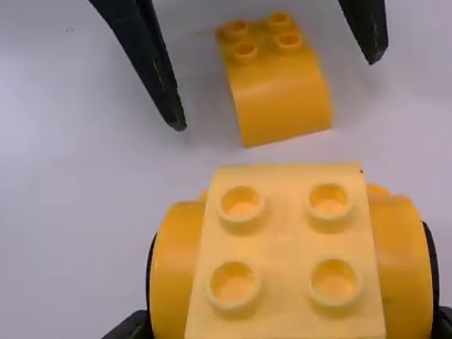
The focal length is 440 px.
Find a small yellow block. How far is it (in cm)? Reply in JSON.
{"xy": [280, 104], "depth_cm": 15.0}
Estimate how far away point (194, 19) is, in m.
0.218
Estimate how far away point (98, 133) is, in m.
0.167
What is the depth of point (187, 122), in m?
0.167
